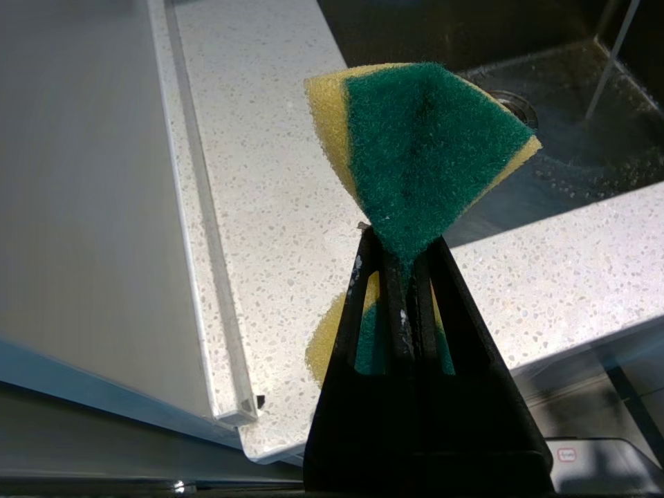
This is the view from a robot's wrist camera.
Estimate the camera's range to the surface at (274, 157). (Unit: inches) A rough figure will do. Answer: I'd estimate 16 in.
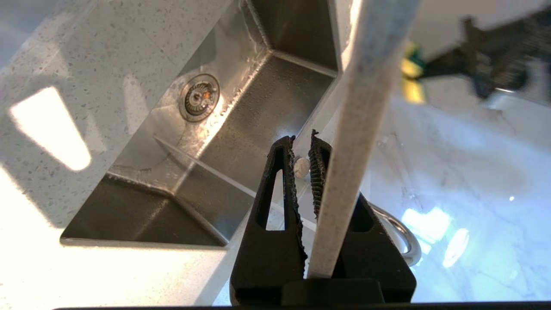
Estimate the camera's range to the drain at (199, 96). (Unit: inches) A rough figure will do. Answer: I'd estimate 25 in.
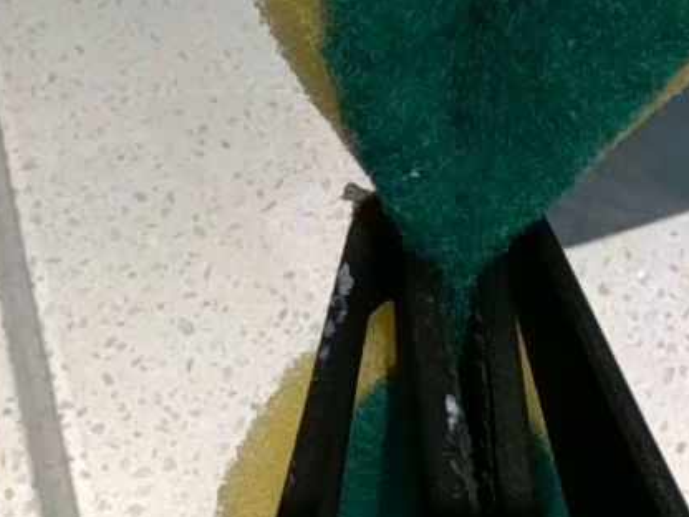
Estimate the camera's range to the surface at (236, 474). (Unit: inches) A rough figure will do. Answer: I'd estimate 13 in.
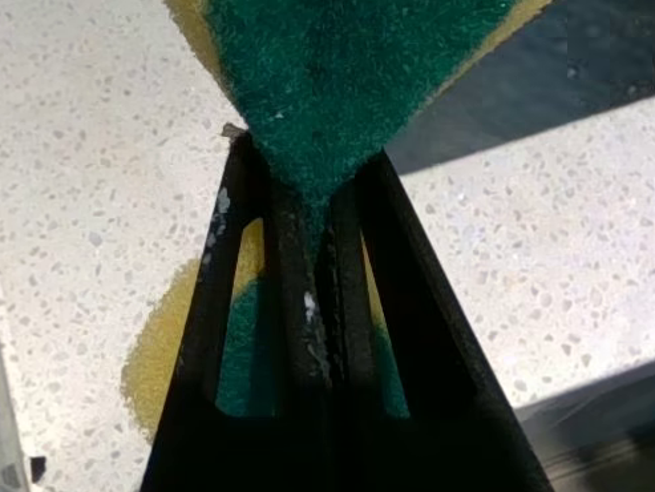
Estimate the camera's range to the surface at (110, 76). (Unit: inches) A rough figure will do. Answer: I'd estimate 14 in.
